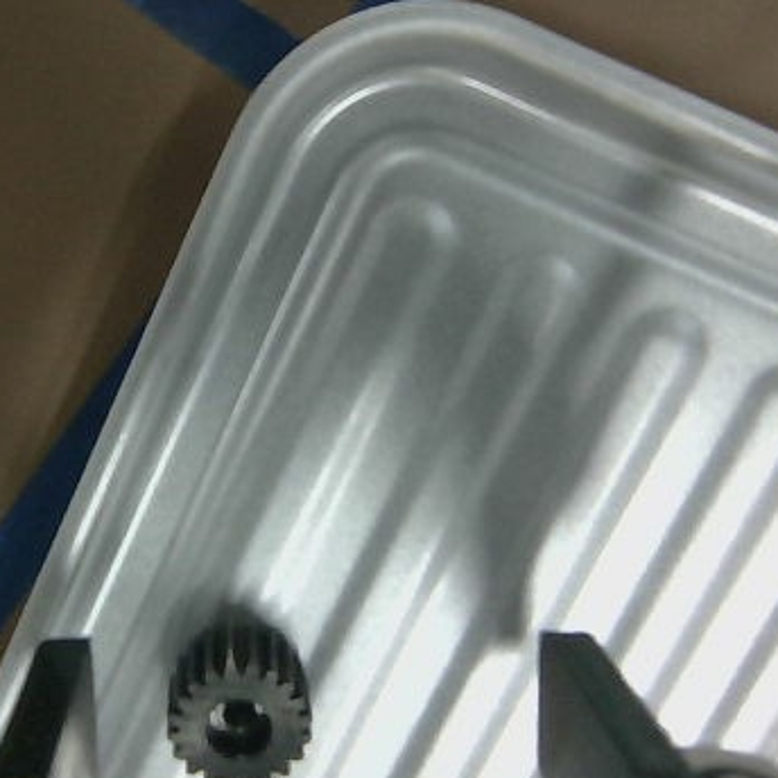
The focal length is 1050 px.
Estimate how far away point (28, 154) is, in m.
0.16
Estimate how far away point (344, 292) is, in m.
0.15
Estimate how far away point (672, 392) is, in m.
0.15
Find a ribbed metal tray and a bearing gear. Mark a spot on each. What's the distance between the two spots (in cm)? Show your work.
Ribbed metal tray: at (530, 344), depth ~ 15.5 cm
Bearing gear: at (238, 684), depth ~ 15.1 cm
Offset in the image plane ~ 6.5 cm
Depth offset = 15.5 - 15.1 = 0.4 cm
Total distance = sqrt(offset in the image plane**2 + depth offset**2) = sqrt(6.5**2 + 0.4**2) = 6.5 cm
